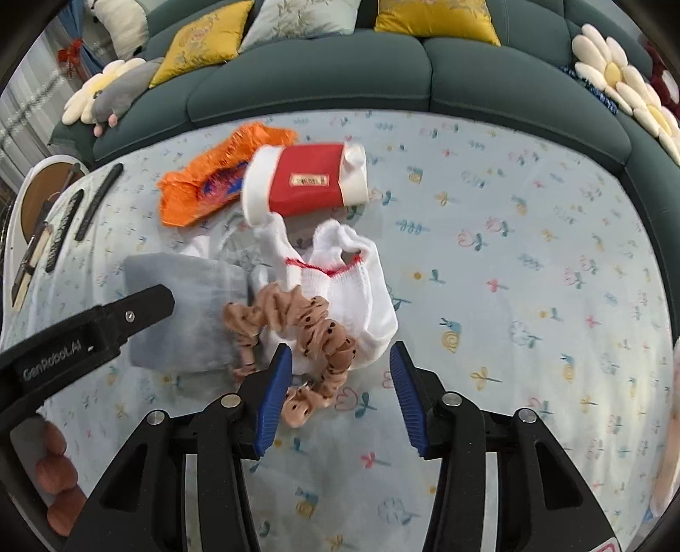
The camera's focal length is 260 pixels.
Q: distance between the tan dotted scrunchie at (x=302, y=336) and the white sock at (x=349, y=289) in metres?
0.039 metres
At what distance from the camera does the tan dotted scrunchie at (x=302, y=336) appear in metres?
0.127 metres
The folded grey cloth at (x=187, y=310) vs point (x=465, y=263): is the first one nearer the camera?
Yep
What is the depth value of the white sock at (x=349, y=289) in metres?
0.149 metres
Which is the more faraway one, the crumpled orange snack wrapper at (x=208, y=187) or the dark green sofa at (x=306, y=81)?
The dark green sofa
